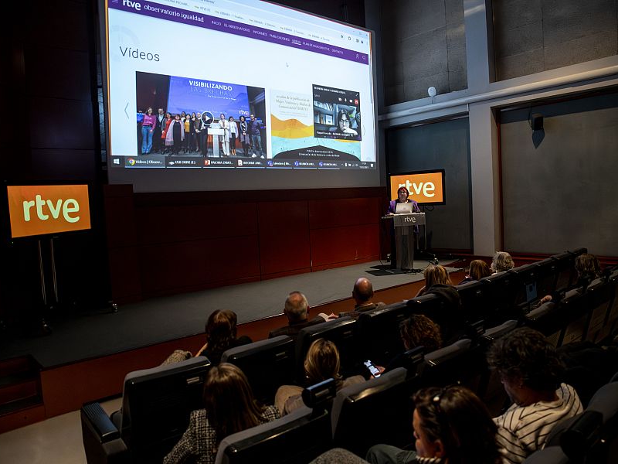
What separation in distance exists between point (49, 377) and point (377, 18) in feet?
26.4

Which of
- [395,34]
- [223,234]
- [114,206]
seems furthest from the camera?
[395,34]

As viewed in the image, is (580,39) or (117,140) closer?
(117,140)

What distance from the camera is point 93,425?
6.41 ft

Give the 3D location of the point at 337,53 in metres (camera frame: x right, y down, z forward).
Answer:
(0.43, -2.71, 7.04)

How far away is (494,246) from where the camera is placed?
740cm

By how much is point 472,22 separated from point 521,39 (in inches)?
31.9

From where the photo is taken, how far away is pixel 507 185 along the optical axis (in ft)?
24.3

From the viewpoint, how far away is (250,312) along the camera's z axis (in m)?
4.55

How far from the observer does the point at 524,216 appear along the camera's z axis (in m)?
7.24

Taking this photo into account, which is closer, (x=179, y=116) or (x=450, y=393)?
(x=450, y=393)

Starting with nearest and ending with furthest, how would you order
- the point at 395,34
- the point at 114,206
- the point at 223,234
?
the point at 114,206, the point at 223,234, the point at 395,34

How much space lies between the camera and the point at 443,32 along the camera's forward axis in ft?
26.1

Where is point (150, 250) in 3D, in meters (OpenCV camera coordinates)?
(-1.82, 0.22, 5.31)

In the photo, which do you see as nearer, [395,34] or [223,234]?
[223,234]

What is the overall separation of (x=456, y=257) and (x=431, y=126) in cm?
238

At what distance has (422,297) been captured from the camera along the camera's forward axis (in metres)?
3.00

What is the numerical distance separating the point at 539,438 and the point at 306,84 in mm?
5961

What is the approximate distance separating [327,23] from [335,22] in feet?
0.50

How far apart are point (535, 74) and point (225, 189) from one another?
4.77m

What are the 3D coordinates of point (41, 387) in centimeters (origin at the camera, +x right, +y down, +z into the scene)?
(-187, 108, 323)

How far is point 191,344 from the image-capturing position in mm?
3925

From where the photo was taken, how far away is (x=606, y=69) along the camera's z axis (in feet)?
19.7
